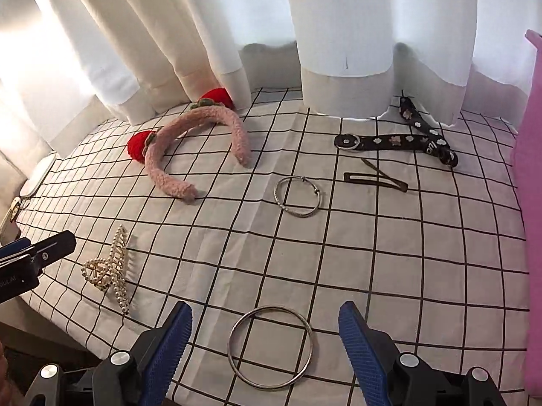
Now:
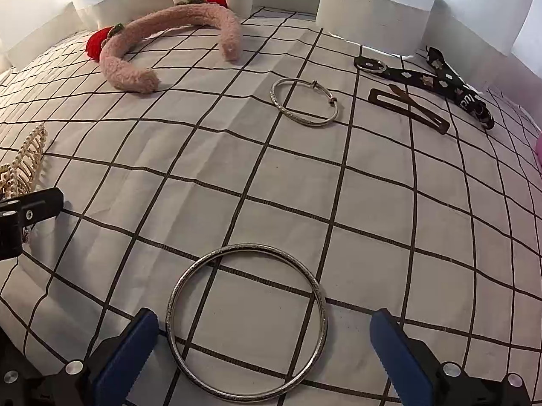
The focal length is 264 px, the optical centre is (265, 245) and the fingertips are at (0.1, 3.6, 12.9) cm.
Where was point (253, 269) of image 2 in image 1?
[272, 318]
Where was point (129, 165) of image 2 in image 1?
[193, 259]
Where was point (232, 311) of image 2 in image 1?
[263, 341]
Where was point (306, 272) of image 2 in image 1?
[301, 318]
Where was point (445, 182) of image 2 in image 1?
[401, 236]
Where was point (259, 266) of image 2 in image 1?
[275, 316]
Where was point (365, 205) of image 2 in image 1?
[338, 268]
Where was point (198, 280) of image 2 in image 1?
[243, 326]
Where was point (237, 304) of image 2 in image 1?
[265, 337]
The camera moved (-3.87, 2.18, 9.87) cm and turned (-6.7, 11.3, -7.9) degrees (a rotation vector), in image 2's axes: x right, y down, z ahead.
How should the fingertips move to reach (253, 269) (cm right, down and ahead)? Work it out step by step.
Match in image 1: (272, 318)
Lens distortion: small
Without the rotation = (272, 318) rotated by (6.7, -11.3, 7.9) degrees = (212, 283)
Disparity in x = 212 - 253 = -41 px
Pixels from centre = 212 - 265 = -53 px
Depth = (focal length * move right - pixels from centre * move ahead) / disparity = (264 * (-3.87) - (-53) * 9.87) / (-41) = (-1021.68 - (-523.11)) / (-41) = -498.57 / (-41) = 12.2 cm
Right of the camera = (x - centre x) * depth / focal length = (253 - 265) * 12.2 / 264 = -0.6 cm
Down from the camera = (y - centre y) * depth / focal length = (269 - 245) * 12.2 / 264 = 1.1 cm
From the fingertips = (right, down, depth) - fingertips = (-0.6, 1.1, 12.2) - (0.1, 3.6, 12.9) = (-0.7, -2.5, -0.7) cm
Between the fingers? no
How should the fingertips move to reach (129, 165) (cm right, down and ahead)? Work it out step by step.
Match in image 1: (193, 259)
Lens distortion: too large to triangulate
Estimated depth: about 14.4 cm
Right of the camera: about -8.5 cm
Down from the camera: about -5.1 cm
From the fingertips = (right, down, depth) - fingertips = (-8.5, -5.1, 14.4) - (0.1, 3.6, 12.9) = (-8.6, -8.7, 1.5) cm
Between the fingers? no
